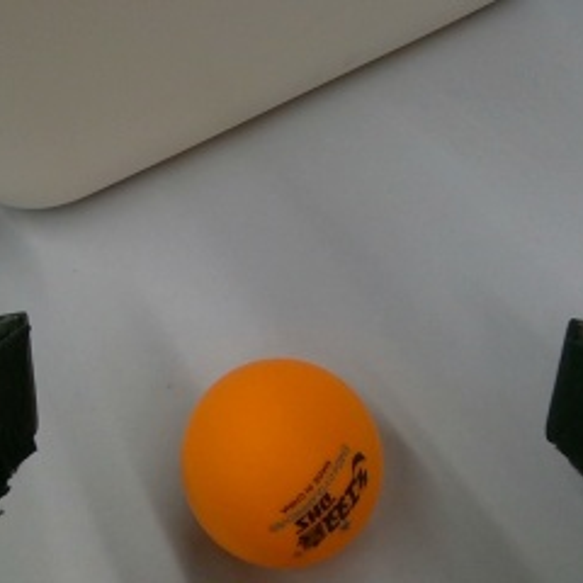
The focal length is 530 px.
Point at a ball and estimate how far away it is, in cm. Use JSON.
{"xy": [282, 462], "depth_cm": 9.0}
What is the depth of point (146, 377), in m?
0.143
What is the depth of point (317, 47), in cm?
17.2
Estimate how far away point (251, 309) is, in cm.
15.1
